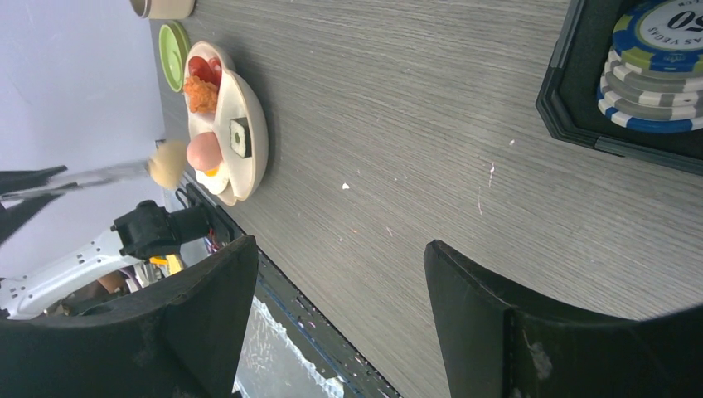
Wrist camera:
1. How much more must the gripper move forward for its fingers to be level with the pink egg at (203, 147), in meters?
0.279 meters
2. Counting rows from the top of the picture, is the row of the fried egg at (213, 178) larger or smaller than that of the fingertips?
smaller
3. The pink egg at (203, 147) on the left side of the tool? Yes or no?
yes
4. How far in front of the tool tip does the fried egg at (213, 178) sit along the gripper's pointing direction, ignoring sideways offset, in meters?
0.281 meters
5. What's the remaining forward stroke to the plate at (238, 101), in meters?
0.285 meters
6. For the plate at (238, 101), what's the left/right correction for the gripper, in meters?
0.126 meters to the left
